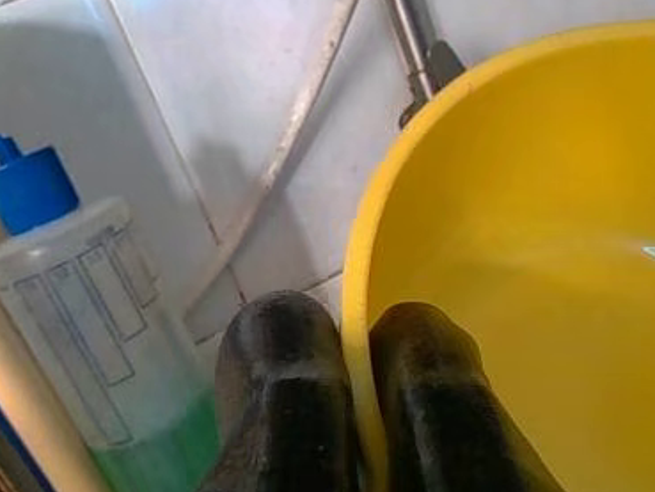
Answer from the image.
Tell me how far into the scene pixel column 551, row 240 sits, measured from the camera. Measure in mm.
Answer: 156 mm, roughly.
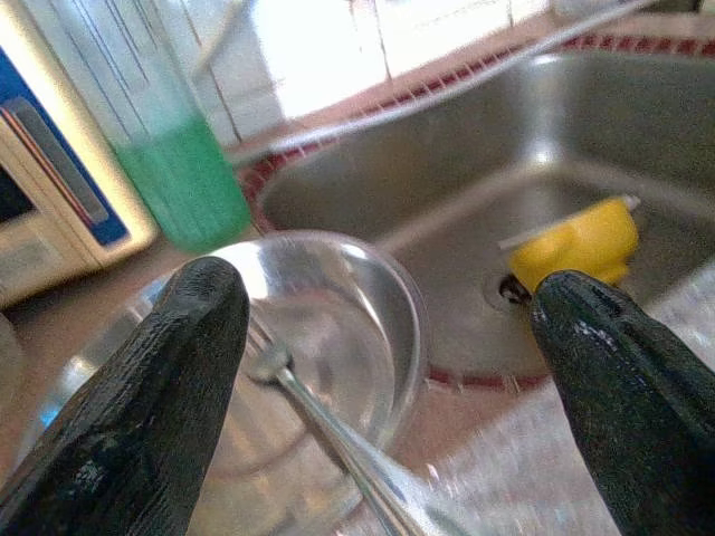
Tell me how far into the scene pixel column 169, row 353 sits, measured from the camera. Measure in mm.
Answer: 68 mm, roughly.
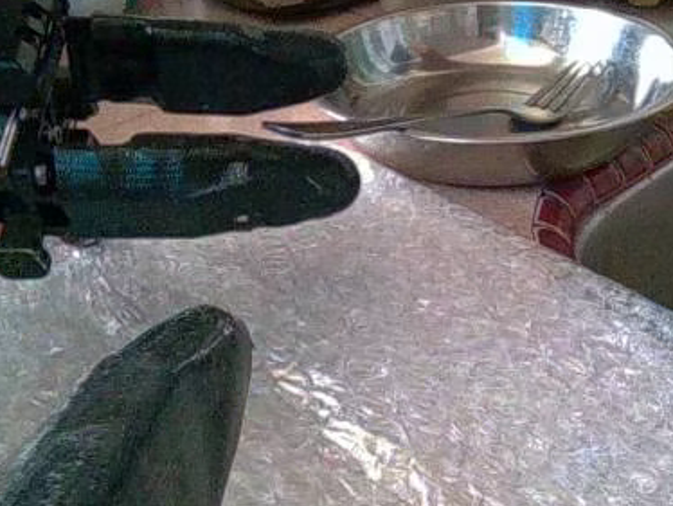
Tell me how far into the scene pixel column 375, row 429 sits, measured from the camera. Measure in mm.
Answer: 163 mm, roughly.
